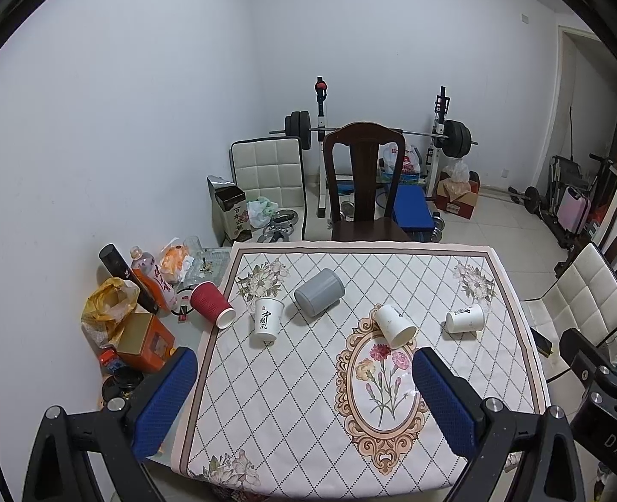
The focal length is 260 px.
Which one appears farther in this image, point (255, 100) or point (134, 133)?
point (255, 100)

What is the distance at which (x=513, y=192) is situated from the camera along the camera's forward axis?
2.323 metres

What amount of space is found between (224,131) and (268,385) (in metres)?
1.315

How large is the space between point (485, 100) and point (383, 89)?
3.406ft

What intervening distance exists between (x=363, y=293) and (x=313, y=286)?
156 millimetres

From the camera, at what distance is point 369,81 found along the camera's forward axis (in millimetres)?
1842

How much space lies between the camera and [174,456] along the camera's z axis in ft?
1.259

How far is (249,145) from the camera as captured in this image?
1393mm

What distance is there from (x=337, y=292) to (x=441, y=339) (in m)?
0.295

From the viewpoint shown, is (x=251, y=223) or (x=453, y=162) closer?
(x=251, y=223)

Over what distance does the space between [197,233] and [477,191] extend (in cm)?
228.9

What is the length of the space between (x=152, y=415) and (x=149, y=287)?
2.164 ft

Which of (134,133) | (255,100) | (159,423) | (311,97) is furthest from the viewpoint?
(311,97)

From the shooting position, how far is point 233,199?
1.193 metres

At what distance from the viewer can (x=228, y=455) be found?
1.312ft

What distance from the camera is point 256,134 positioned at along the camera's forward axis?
191.9 centimetres

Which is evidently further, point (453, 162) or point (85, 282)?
point (453, 162)

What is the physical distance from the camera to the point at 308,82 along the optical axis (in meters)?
1.886

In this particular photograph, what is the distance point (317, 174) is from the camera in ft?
8.191

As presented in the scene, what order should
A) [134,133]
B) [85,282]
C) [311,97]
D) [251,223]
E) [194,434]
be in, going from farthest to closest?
[311,97], [251,223], [134,133], [85,282], [194,434]

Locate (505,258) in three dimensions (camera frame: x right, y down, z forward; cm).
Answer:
(161.2, 2.1, 169.9)

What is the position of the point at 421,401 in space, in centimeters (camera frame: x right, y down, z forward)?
(25.0, 32.0, 46.2)

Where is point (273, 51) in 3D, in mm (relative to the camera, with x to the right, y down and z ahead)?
(-275, -1668, 1703)
